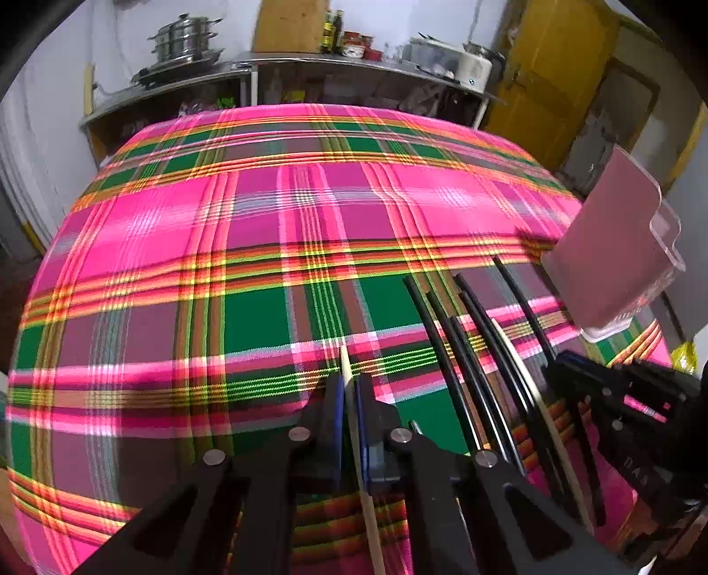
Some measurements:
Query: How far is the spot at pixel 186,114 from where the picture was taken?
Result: 77.5 centimeters
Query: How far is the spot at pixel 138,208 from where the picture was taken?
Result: 17.4 centimeters
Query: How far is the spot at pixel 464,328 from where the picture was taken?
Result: 15.6 centimeters
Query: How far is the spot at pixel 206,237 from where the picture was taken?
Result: 16.4 centimeters
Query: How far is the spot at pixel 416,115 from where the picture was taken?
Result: 42.8 centimeters
